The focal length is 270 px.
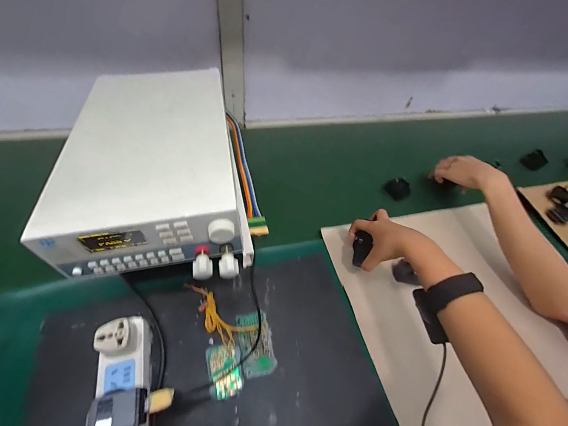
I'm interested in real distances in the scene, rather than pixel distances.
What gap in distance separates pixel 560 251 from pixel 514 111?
2.088ft

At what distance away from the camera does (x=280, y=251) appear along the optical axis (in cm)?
50.2

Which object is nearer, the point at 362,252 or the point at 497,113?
the point at 362,252

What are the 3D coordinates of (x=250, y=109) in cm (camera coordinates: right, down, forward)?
(-9.4, -28.6, 75.7)

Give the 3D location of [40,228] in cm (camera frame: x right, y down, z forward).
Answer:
(-25.7, 1.6, 28.8)

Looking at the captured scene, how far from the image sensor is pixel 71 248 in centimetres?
29.3

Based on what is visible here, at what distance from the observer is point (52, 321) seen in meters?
0.394

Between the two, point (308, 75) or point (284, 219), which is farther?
point (284, 219)

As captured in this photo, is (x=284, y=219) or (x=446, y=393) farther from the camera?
(x=284, y=219)

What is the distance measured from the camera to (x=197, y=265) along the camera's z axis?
0.320 metres

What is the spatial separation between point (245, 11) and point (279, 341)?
64.3 centimetres

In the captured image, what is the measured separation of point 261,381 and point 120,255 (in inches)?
9.83

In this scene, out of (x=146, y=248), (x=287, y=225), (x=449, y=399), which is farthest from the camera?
(x=287, y=225)

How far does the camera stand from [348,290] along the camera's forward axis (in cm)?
48.1

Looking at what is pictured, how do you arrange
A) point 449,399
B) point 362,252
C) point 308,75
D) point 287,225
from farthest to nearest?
point 287,225 > point 308,75 > point 362,252 > point 449,399

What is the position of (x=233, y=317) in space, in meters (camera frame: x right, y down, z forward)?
(-0.078, 0.162, 0.424)

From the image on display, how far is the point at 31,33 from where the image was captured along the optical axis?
3.265 ft

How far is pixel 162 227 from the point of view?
293 millimetres

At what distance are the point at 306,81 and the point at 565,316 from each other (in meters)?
0.741

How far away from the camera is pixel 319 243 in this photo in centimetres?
52.8

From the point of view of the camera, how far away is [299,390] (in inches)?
14.62

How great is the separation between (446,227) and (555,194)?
34.0 cm
